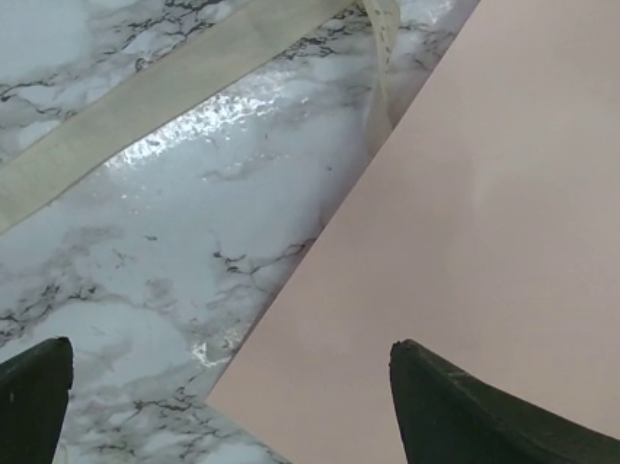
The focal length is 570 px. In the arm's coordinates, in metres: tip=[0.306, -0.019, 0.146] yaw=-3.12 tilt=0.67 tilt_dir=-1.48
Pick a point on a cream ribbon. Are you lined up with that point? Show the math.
Cream ribbon: pixel (280, 18)
Spot straight below the gripper: (255, 262)
Error right in the image ≈ 0.011 m
Error up in the image ≈ 0.110 m
Image right, in the arm's axes = (cos(yaw), sin(yaw)) = (cos(-3.12), sin(-3.12)) = (-1.000, -0.022)
Image up, in the arm's axes = (-sin(yaw), cos(yaw)) = (0.022, -1.000)
Move = error right · image right + error up · image up = 0.011 · (-1.000, -0.022) + 0.110 · (0.022, -1.000) = (-0.009, -0.110) m
New position = tip + move = (0.306, -0.019) + (-0.009, -0.110) = (0.297, -0.129) m
Length of the move = √((-0.009)² + (-0.110)²) = 0.110 m
Lined up (within 0.02 m)? 0.110 ≥ 0.02, so no
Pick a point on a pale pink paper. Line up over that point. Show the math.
Pale pink paper: pixel (526, 233)
Spot straight below the gripper: (255, 262)
Error right in the image ≈ 0.126 m
Error up in the image ≈ 0.015 m
Image right, in the arm's axes = (cos(yaw), sin(yaw)) = (cos(-3.12), sin(-3.12)) = (-1.000, -0.022)
Image up, in the arm's axes = (-sin(yaw), cos(yaw)) = (0.022, -1.000)
Move = error right · image right + error up · image up = 0.126 · (-1.000, -0.022) + 0.015 · (0.022, -1.000) = (-0.126, -0.018) m
New position = tip + move = (0.306, -0.019) + (-0.126, -0.018) = (0.180, -0.037) m
Length of the move = √((-0.126)² + (-0.018)²) = 0.127 m
Lined up to begin with (within 0.02 m)? 0.127 ≥ 0.02, so no
